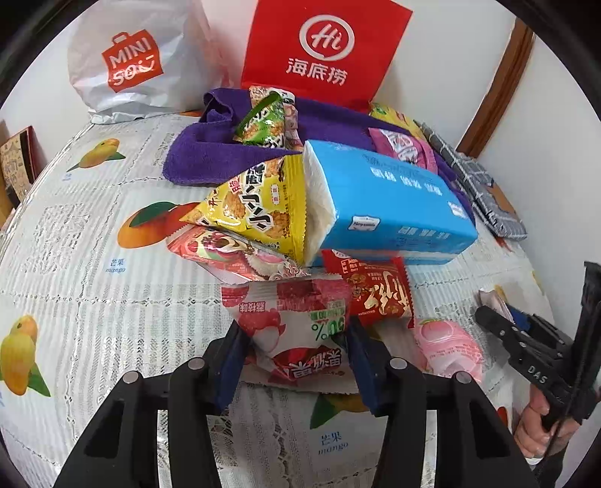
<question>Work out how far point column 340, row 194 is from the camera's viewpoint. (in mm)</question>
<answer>About 126 millimetres</answer>
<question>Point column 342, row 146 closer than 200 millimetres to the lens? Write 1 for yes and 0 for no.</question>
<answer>1</answer>
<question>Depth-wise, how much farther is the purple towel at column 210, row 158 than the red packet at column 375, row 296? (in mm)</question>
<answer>About 33 millimetres</answer>
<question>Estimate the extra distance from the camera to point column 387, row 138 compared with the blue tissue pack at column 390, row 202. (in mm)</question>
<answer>About 86 millimetres</answer>
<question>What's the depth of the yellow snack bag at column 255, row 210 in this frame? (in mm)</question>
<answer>About 133 millimetres</answer>
